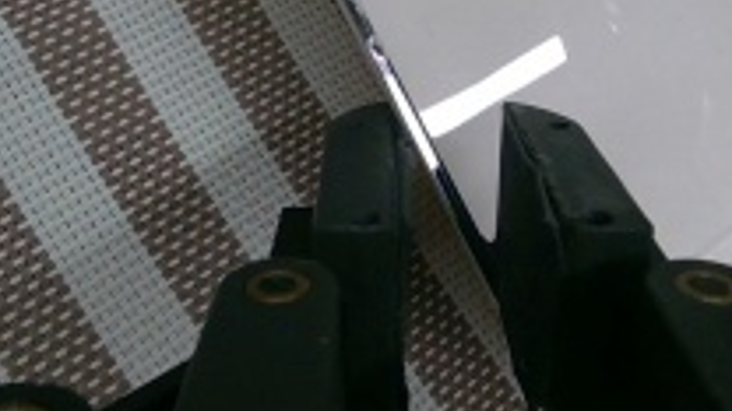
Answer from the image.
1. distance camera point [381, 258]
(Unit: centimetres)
7.5
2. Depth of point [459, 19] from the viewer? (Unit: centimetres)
11.0
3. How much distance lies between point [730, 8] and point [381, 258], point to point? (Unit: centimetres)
9.6
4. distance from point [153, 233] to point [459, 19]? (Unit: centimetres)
5.4
